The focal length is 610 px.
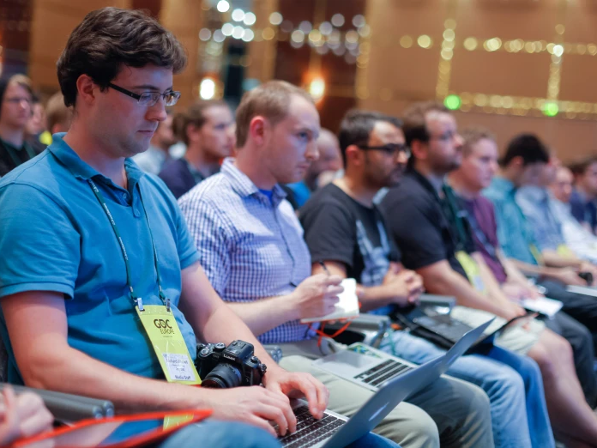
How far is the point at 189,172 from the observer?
12.6ft

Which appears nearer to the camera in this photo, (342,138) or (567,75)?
(342,138)

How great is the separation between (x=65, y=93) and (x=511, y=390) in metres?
1.84

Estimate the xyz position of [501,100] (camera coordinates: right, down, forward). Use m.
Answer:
(2.86, -1.73, 8.65)

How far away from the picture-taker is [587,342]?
134 inches

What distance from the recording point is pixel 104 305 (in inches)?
50.8

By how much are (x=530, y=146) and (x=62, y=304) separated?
453cm

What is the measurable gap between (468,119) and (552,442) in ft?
22.8

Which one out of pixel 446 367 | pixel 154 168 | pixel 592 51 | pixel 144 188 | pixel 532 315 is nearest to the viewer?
pixel 144 188

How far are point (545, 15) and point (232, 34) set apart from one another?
14.6 feet

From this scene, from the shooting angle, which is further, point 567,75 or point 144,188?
point 567,75

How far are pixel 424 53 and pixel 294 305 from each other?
7.67m

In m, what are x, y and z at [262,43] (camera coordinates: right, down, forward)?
(-0.56, -2.76, 9.29)

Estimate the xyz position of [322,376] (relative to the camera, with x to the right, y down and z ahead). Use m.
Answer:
(0.07, 0.47, 1.90)

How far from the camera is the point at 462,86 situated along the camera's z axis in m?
8.73

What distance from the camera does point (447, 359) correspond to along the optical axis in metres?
1.77

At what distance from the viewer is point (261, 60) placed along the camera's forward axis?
367 inches

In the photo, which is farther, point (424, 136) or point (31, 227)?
point (424, 136)

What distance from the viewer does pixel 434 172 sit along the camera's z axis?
3.33 meters

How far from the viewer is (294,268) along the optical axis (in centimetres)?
215

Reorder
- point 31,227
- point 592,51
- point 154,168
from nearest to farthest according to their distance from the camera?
point 31,227, point 154,168, point 592,51

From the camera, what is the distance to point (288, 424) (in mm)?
1319

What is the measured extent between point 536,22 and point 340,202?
7.15 metres
